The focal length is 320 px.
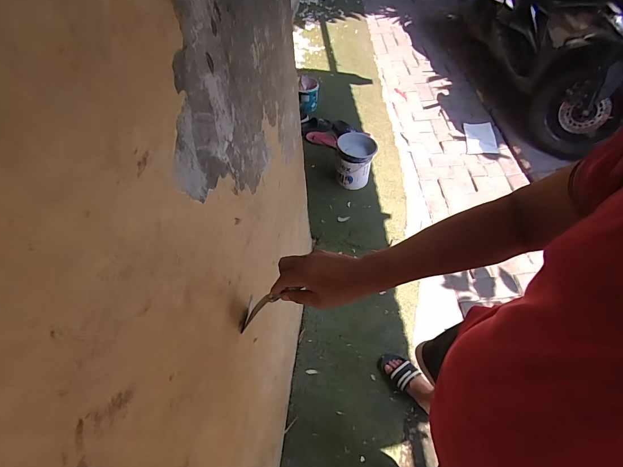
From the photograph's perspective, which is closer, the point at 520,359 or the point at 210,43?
the point at 520,359

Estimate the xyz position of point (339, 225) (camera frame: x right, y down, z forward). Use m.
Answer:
(0.155, -0.048, 1.673)

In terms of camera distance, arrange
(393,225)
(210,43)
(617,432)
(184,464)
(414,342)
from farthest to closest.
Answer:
(393,225), (414,342), (184,464), (210,43), (617,432)

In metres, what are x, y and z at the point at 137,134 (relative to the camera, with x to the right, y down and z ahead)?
(-0.134, -0.078, 0.262)

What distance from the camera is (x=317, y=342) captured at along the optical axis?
135.8 centimetres

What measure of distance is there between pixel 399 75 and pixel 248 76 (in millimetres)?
2447

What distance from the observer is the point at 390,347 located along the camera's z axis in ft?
4.47

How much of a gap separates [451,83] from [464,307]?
1.89 metres

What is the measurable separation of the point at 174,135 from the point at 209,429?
40.8cm

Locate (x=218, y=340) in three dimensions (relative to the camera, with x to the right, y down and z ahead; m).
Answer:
(-0.130, 0.153, 0.488)

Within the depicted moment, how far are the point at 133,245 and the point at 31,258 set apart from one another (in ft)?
0.27

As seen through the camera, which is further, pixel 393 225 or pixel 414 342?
pixel 393 225

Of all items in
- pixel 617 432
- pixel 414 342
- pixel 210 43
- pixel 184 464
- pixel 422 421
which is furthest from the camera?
pixel 414 342

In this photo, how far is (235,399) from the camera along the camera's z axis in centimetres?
57.5

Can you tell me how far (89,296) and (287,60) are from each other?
66.3 cm

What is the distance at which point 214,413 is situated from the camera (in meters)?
0.49

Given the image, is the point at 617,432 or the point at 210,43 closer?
the point at 617,432

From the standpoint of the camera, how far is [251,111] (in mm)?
534

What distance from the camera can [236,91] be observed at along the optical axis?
1.502 ft

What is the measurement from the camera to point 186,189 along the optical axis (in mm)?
348

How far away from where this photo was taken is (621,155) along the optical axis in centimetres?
24.8

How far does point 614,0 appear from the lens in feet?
4.41

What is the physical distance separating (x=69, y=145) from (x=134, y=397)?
21.8 centimetres
